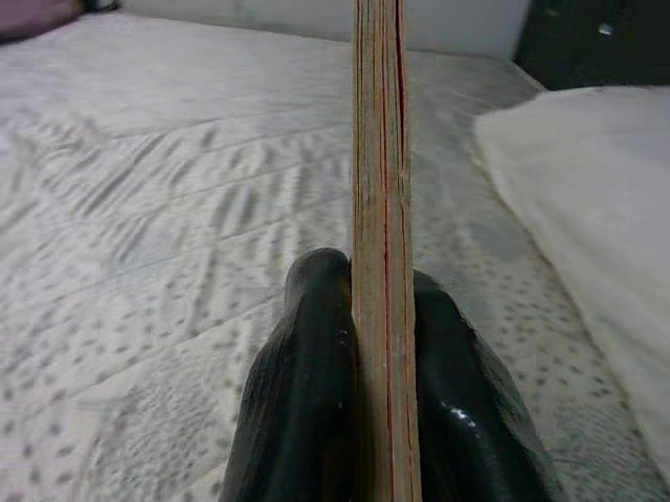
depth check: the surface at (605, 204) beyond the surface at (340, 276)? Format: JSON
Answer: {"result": true}
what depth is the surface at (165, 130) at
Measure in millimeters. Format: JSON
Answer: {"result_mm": 630}
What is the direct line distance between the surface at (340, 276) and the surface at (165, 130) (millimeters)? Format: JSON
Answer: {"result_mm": 635}
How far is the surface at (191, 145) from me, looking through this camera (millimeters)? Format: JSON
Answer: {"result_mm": 597}
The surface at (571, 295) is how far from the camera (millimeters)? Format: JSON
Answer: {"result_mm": 408}
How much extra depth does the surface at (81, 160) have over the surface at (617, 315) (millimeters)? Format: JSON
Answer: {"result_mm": 196}
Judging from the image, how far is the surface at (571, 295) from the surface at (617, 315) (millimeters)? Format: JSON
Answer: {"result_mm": 72}
